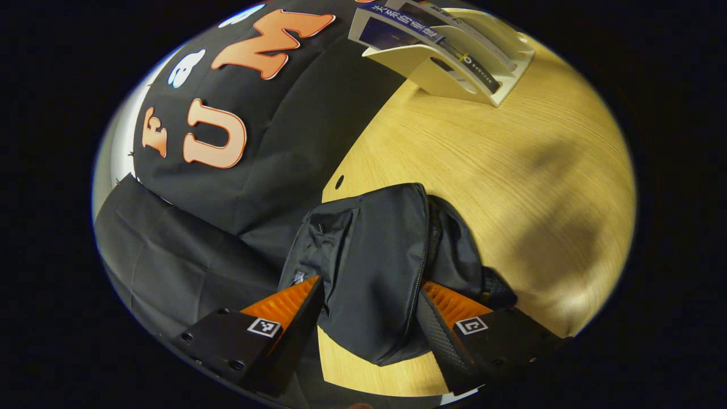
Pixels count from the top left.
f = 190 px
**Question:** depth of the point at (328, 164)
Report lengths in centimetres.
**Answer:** The depth is 71.3 centimetres.

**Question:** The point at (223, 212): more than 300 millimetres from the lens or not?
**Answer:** Yes.

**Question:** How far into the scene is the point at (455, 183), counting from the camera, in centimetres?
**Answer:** It's 21.7 centimetres away.

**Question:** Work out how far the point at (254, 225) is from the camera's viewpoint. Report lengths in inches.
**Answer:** I'd say 32.6 inches.

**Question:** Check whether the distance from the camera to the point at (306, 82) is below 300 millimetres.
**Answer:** No.

